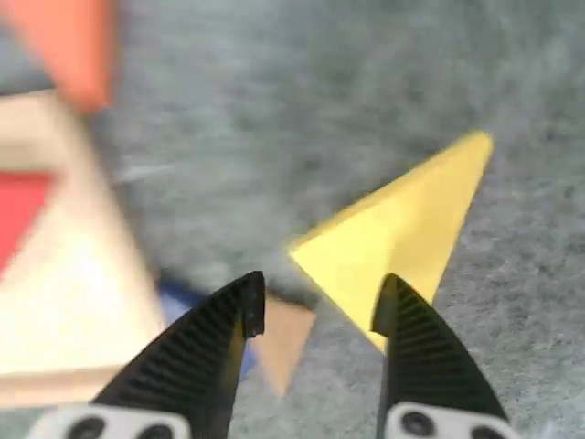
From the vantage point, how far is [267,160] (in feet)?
0.436

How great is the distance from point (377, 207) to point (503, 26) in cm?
6.0

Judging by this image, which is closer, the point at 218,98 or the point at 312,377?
the point at 218,98

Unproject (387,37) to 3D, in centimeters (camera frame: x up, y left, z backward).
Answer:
(4.8, -2.7, -11.2)

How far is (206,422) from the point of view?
78 mm

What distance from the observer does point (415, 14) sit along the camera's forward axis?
10.9cm

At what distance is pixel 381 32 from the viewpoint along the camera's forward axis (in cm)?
11.2

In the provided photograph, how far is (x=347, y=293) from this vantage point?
154 mm

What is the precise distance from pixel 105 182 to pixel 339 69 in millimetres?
81

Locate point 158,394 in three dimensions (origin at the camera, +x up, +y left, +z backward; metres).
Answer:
(-0.035, 0.025, -0.081)

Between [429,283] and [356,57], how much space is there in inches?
3.34

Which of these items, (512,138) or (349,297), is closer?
(512,138)

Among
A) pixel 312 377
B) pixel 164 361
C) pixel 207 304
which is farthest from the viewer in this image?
pixel 312 377

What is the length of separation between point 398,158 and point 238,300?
66 mm

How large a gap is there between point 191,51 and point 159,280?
0.279ft

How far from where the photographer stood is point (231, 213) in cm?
14.4

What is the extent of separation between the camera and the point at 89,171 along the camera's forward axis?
130 millimetres

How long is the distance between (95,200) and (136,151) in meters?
0.023

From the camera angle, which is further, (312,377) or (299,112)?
(312,377)

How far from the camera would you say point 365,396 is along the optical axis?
0.194 meters

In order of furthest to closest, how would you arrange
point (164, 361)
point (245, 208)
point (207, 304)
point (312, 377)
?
point (312, 377), point (245, 208), point (207, 304), point (164, 361)

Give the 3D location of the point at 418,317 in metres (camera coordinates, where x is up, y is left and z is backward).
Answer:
(-0.027, -0.034, -0.108)

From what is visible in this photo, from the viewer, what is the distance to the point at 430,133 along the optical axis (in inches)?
4.99
